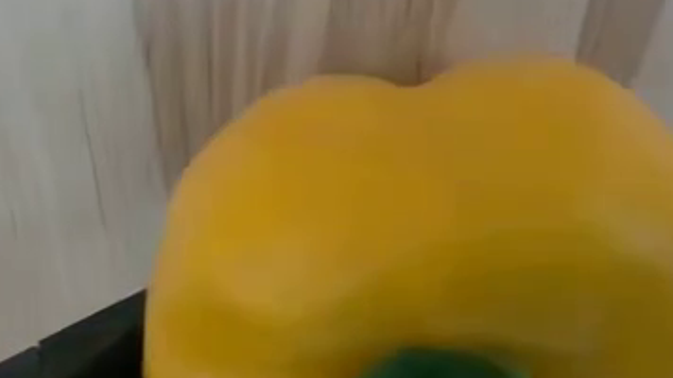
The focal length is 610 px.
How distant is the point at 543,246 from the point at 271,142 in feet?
0.112

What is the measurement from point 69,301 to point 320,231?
0.104 metres

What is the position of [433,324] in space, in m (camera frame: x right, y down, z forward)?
(0.010, 0.014, 0.064)

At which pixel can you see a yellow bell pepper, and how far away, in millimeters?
[452, 292], 64 millimeters

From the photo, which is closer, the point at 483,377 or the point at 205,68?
the point at 483,377

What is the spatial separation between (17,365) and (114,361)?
0.010 m

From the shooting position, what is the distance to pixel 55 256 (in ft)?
0.466

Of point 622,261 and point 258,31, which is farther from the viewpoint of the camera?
point 258,31

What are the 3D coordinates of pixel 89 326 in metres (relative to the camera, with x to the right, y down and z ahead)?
(-0.033, 0.018, 0.084)

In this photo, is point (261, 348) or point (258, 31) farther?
point (258, 31)

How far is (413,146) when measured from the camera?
71 mm

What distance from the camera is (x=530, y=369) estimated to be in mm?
65

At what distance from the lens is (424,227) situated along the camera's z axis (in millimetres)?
65

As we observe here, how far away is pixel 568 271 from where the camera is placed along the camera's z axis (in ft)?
0.207

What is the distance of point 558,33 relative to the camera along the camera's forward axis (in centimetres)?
11.8

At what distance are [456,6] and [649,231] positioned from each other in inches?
2.60

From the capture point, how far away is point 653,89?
0.122 m

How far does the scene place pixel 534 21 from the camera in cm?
11.7
